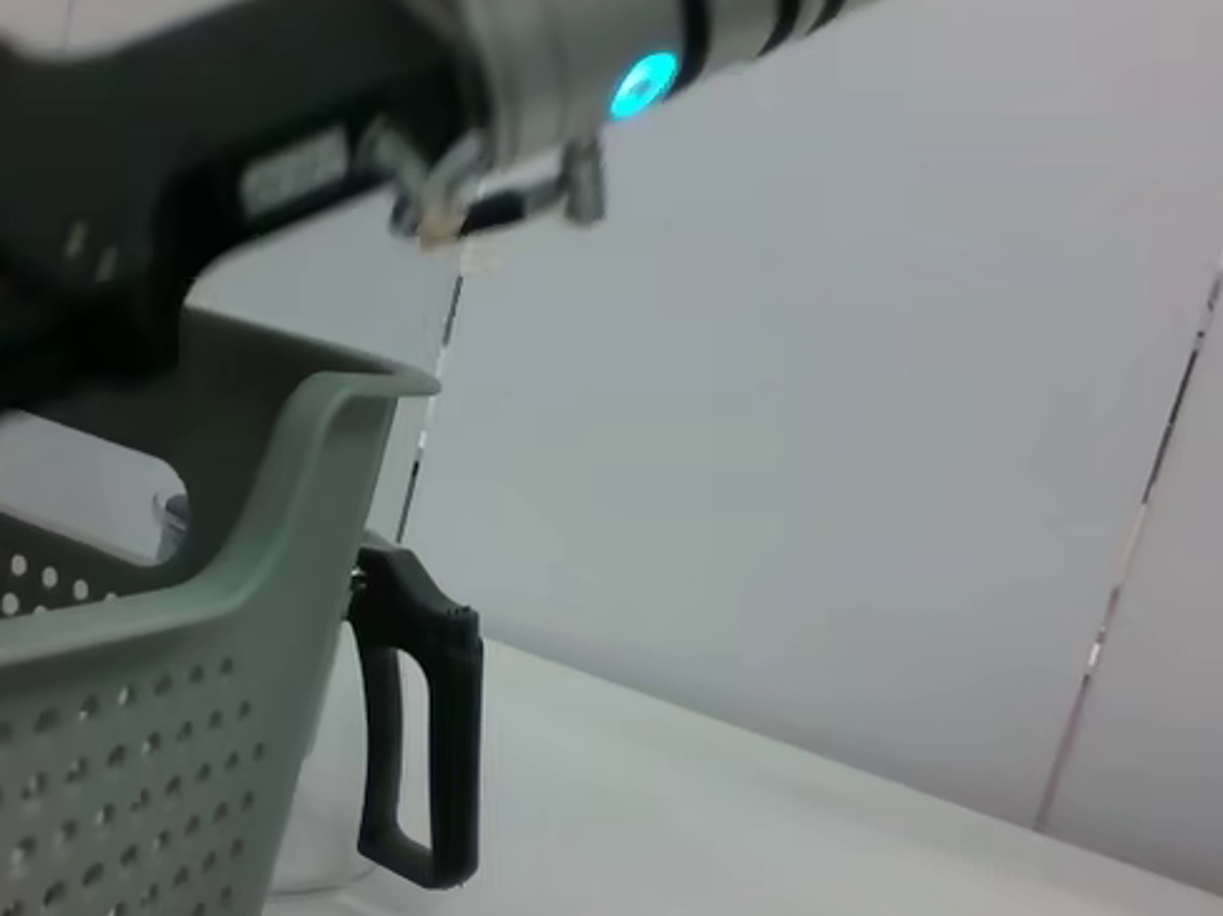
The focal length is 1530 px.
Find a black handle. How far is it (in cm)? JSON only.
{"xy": [401, 612], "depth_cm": 48.4}
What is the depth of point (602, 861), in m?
0.60
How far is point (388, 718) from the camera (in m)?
0.50
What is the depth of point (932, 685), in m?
0.80
